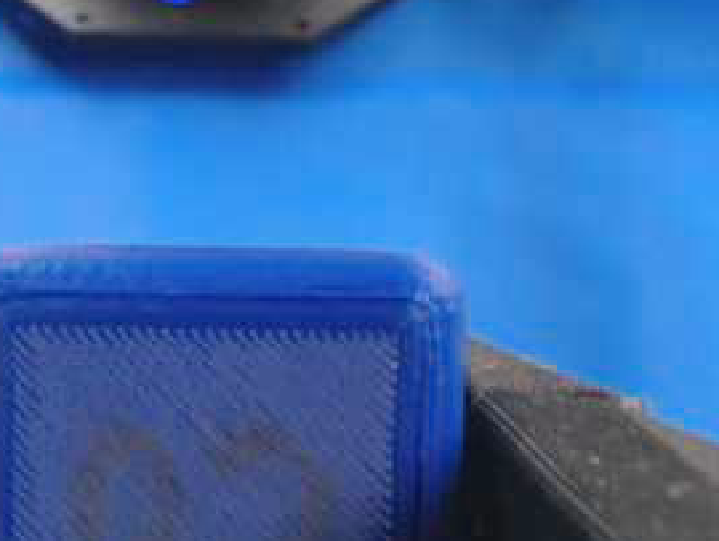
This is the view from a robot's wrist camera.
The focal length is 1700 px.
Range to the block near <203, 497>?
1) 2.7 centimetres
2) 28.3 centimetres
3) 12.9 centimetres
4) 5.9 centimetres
3
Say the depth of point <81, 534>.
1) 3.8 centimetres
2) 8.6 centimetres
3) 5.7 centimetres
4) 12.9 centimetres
4
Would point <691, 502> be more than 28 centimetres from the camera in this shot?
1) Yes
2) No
2
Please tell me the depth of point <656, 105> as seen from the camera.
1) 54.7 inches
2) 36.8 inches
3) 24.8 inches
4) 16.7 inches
3
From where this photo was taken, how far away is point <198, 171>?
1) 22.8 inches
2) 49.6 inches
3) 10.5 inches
1
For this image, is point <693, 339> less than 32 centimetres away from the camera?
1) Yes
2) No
2
